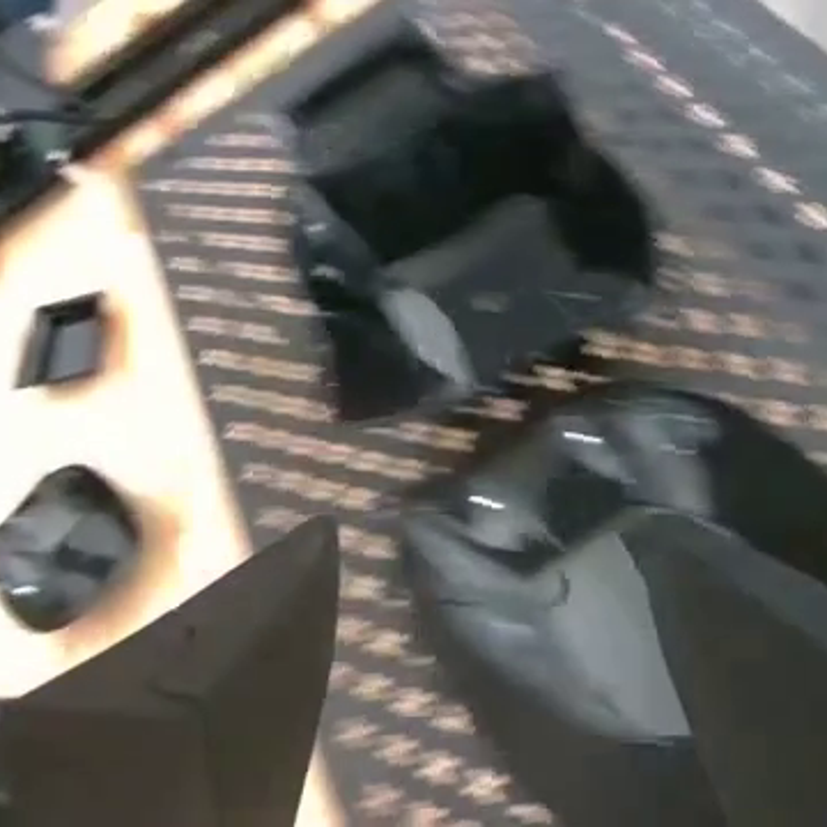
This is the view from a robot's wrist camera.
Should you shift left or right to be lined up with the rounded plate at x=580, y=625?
Right.

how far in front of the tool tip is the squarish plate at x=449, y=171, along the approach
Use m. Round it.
Roughly 0.13 meters.

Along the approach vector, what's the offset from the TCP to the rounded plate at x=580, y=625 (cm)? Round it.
Roughly 3 centimeters.

